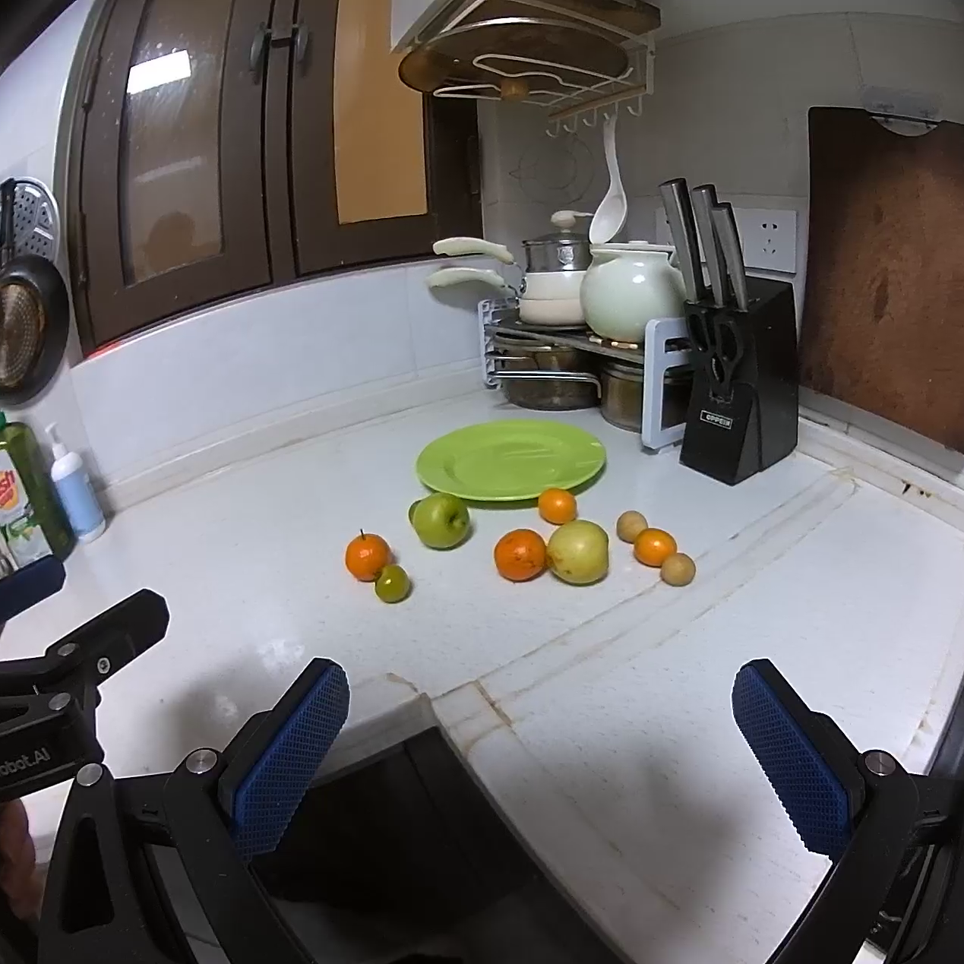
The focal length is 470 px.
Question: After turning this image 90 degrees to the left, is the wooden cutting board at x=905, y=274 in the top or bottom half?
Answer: top

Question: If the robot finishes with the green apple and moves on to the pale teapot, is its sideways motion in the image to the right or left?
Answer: right

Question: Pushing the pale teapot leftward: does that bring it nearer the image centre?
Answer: yes

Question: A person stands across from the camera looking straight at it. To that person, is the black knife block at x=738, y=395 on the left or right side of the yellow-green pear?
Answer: left

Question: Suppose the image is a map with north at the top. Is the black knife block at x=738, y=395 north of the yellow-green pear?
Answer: yes

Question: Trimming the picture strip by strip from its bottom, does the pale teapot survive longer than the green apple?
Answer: yes

